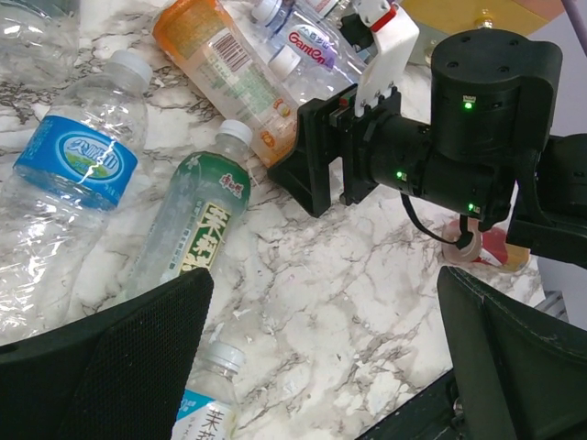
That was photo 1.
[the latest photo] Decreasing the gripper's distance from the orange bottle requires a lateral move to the left.
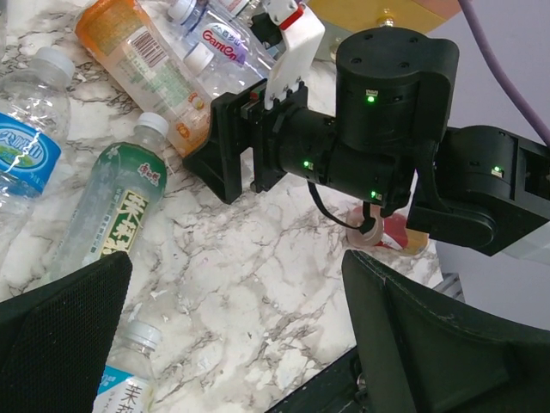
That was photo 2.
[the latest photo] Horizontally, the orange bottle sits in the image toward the left.
